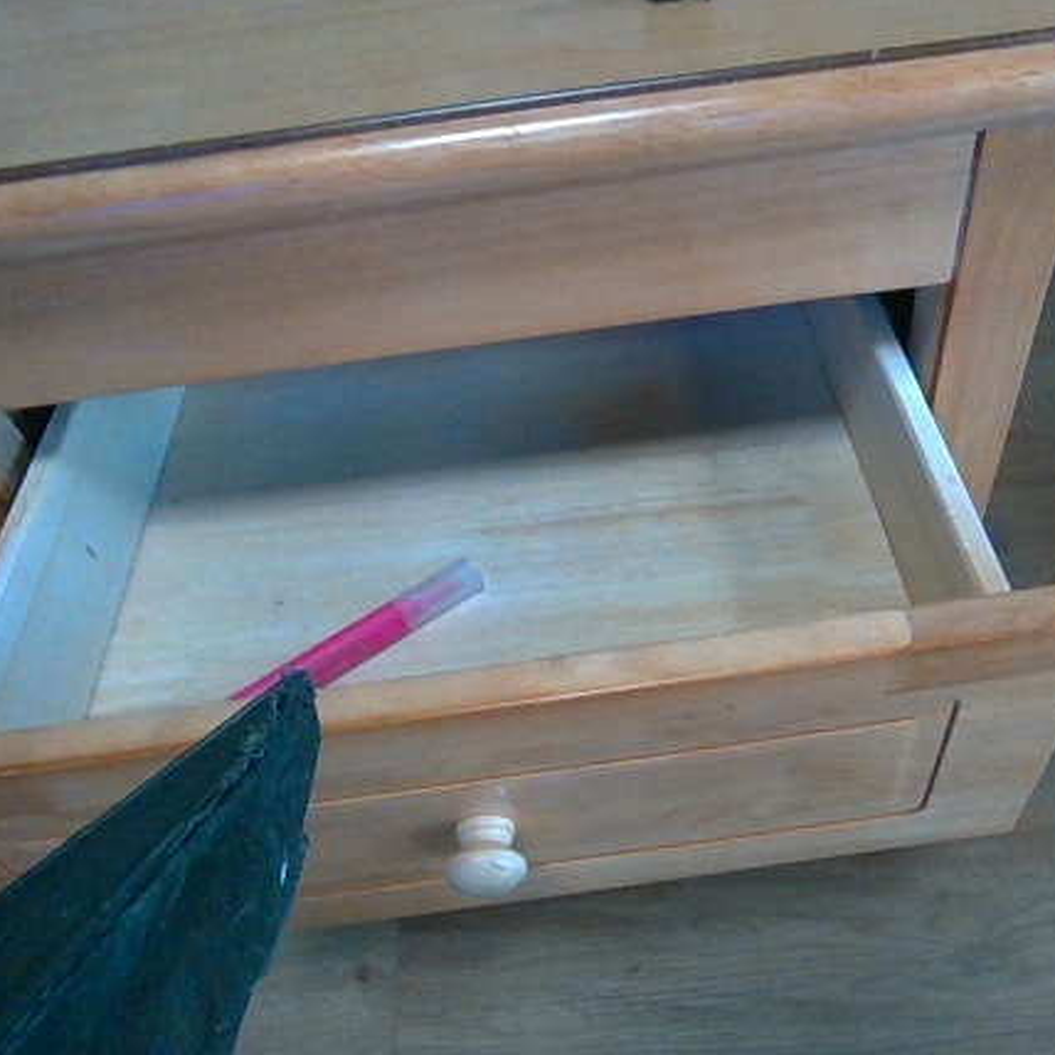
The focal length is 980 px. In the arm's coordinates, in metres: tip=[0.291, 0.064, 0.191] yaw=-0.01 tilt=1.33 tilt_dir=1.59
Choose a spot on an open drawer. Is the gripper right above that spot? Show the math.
Open drawer: pixel (767, 760)
Where the gripper would land: (720, 882)
Gap right in the picture ≈ 0.014 m
Gap up in the picture ≈ 0.098 m
Picture right, in the arm's axes = (cos(yaw), sin(yaw)) = (cos(-0.01), sin(-0.01)) = (1.000, -0.010)
Picture up, in the arm's axes = (-sin(yaw), cos(yaw)) = (0.010, 1.000)
Move = gap right × picture right + gap up × picture up = 0.014 × (1.000, -0.010) + 0.098 × (0.010, 1.000) = (0.015, 0.098) m
New position = tip + move = (0.291, 0.064) + (0.015, 0.098) = (0.306, 0.162) m
Distance to move = √(0.015² + 0.098²) = 0.099 m
Lined up (within 0.02 m)? 0.099 ≥ 0.02, so no
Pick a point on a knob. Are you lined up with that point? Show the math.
Knob: pixel (486, 866)
Where the gripper would land: (720, 882)
Gap right in the picture ≈ -0.073 m
Gap up in the picture ≈ 0.073 m
Picture right, in the arm's axes = (cos(yaw), sin(yaw)) = (cos(-0.01), sin(-0.01)) = (1.000, -0.010)
Picture up, in the arm's axes = (-sin(yaw), cos(yaw)) = (0.010, 1.000)
Move = gap right × picture right + gap up × picture up = -0.073 × (1.000, -0.010) + 0.073 × (0.010, 1.000) = (-0.072, 0.074) m
New position = tip + move = (0.291, 0.064) + (-0.072, 0.074) = (0.219, 0.138) m
Distance to move = √((-0.072)² + 0.074²) = 0.103 m
Lined up (within 0.02 m)? 0.103 ≥ 0.02, so no
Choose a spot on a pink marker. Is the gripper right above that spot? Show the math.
Pink marker: pixel (361, 629)
Where the gripper would land: (720, 882)
Gap right in the picture ≈ -0.140 m
Gap up in the picture ≈ 0.183 m
Picture right, in the arm's axes = (cos(yaw), sin(yaw)) = (cos(-0.01), sin(-0.01)) = (1.000, -0.010)
Picture up, in the arm's axes = (-sin(yaw), cos(yaw)) = (0.010, 1.000)
Move = gap right × picture right + gap up × picture up = -0.140 × (1.000, -0.010) + 0.183 × (0.010, 1.000) = (-0.138, 0.184) m
New position = tip + move = (0.291, 0.064) + (-0.138, 0.184) = (0.153, 0.248) m
Distance to move = √((-0.138)² + 0.184²) = 0.230 m
Lined up (within 0.02 m)? 0.230 ≥ 0.02, so no
